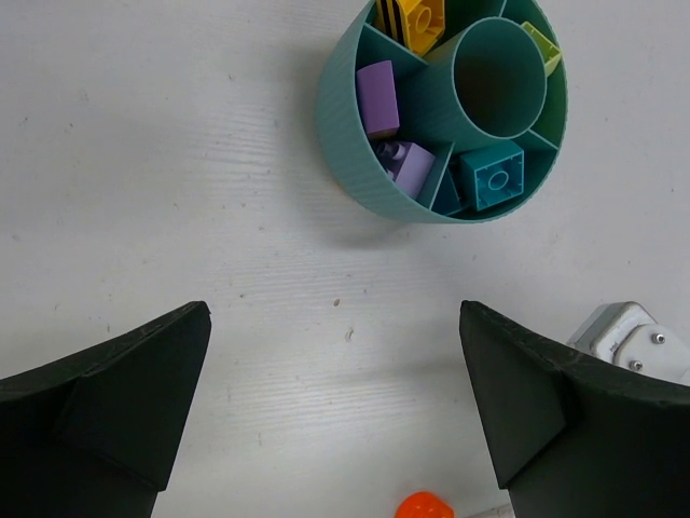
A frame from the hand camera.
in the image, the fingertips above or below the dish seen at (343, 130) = Below.
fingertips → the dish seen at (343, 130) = 12.4 cm.
